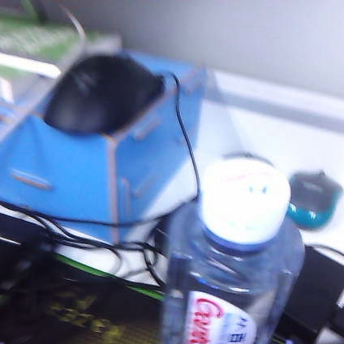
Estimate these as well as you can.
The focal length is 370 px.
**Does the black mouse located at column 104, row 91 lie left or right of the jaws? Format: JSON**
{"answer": "left"}

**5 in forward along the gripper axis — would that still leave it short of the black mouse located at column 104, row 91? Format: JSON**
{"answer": true}

